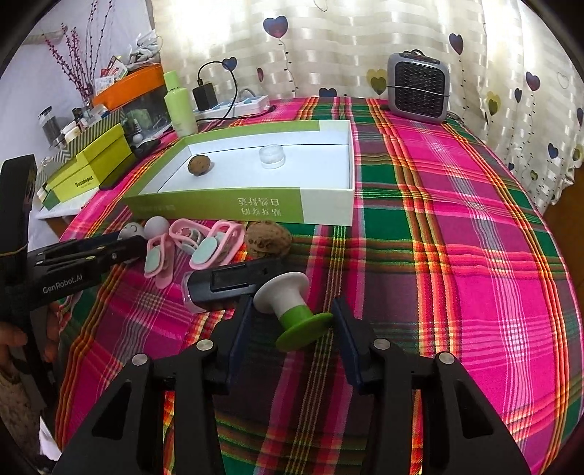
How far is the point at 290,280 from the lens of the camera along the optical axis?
0.373 feet

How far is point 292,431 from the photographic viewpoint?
8.6 centimetres

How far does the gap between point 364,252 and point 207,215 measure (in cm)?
13.8

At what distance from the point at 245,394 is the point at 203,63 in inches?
29.06

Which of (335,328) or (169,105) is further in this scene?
(169,105)

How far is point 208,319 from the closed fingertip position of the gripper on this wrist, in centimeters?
5.6

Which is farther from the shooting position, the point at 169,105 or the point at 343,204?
the point at 169,105

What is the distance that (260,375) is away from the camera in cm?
10.9

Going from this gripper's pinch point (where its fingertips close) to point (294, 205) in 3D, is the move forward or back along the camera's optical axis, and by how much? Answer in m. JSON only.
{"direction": "forward", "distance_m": 0.035}

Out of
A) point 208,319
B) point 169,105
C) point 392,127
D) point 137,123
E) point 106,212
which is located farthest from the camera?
point 137,123

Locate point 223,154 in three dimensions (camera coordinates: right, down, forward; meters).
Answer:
(-0.094, -0.128, 0.289)

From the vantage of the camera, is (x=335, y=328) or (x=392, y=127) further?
(x=392, y=127)

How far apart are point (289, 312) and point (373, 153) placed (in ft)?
0.73

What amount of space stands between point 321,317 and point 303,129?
0.23 meters

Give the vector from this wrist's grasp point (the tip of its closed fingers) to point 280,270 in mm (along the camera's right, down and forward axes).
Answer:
(-7, -22, 1)

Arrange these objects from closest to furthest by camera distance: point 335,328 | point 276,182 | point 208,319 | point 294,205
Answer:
point 335,328 < point 208,319 < point 294,205 < point 276,182

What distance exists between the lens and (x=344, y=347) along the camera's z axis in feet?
0.28

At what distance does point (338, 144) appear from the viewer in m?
0.26

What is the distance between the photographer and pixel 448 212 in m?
0.17

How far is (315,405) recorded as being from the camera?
0.308 ft

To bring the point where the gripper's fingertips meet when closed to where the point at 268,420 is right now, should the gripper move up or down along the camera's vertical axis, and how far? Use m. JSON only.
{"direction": "down", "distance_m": 0.055}

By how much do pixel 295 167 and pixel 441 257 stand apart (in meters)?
0.17

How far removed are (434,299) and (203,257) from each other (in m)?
0.15

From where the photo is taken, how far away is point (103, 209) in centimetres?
26.9

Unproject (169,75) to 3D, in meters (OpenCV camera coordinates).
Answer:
(-0.227, -0.321, 0.287)

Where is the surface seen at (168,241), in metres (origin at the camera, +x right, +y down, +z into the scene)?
(-0.103, -0.003, 0.172)

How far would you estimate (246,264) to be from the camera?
13.5 centimetres
